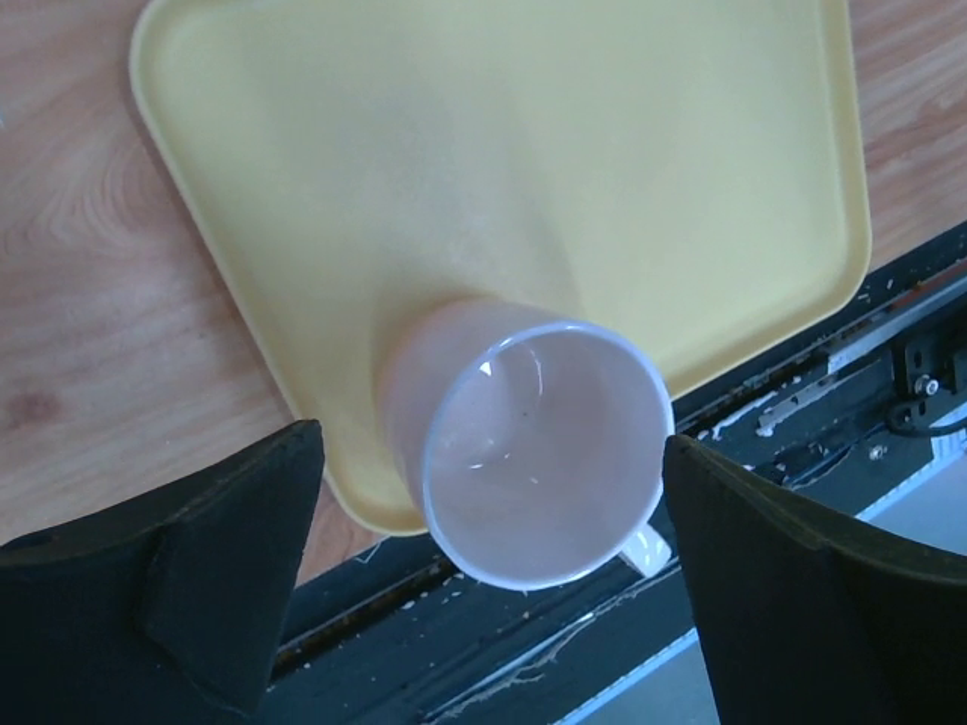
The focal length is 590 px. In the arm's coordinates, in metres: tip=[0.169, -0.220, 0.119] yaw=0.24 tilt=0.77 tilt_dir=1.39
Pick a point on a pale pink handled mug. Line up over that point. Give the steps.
Pale pink handled mug: pixel (529, 422)
Going straight down, the gripper lands at: (441, 401)
Error right in the image ≈ 0.058 m
Error up in the image ≈ -0.027 m
Image right, in the arm's axes = (cos(yaw), sin(yaw)) = (cos(0.24), sin(0.24)) = (0.971, 0.238)
Image up, in the arm's axes = (-sin(yaw), cos(yaw)) = (-0.238, 0.971)
Move = error right · image right + error up · image up = 0.058 · (0.971, 0.238) + (-0.027) · (-0.238, 0.971) = (0.063, -0.012) m
Target = tip + move = (0.169, -0.220) + (0.063, -0.012) = (0.232, -0.232) m
Length of the move = √(0.063² + (-0.012)²) = 0.064 m
Already lined up (within 0.02 m)? 0.064 ≥ 0.02, so no
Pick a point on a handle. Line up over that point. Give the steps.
Handle: pixel (645, 552)
Going straight down, the gripper lands at: (441, 401)
Error right in the image ≈ 0.076 m
Error up in the image ≈ -0.060 m
Image right, in the arm's axes = (cos(yaw), sin(yaw)) = (cos(0.24), sin(0.24)) = (0.971, 0.238)
Image up, in the arm's axes = (-sin(yaw), cos(yaw)) = (-0.238, 0.971)
Move = error right · image right + error up · image up = 0.076 · (0.971, 0.238) + (-0.060) · (-0.238, 0.971) = (0.088, -0.040) m
Target = tip + move = (0.169, -0.220) + (0.088, -0.040) = (0.257, -0.260) m
Length of the move = √(0.088² + (-0.040)²) = 0.097 m
Already lined up (within 0.02 m)? 0.097 ≥ 0.02, so no
